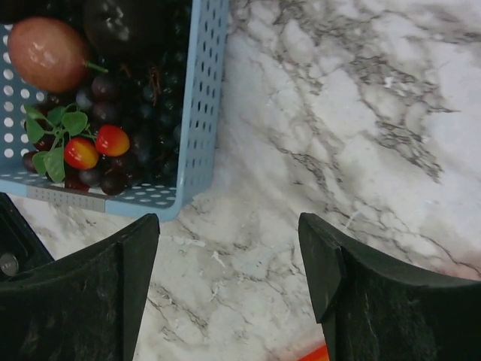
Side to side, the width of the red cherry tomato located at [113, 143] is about 24 millimeters.
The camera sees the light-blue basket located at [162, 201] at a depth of 234 millimeters.
